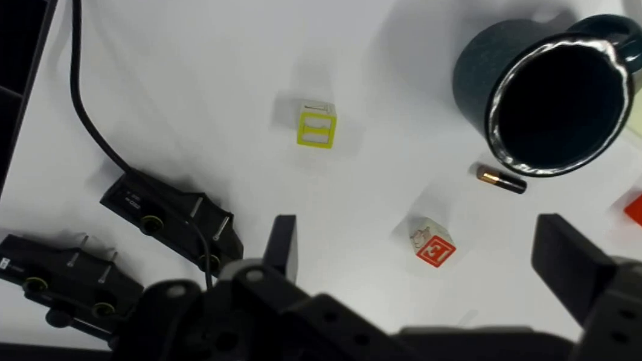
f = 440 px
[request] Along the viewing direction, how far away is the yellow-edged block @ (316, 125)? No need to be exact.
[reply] About 0.37 m from the camera.
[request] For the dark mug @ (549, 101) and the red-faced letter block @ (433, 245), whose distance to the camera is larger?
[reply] It's the red-faced letter block.
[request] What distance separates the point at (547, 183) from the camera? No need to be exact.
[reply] 0.43 m from the camera.
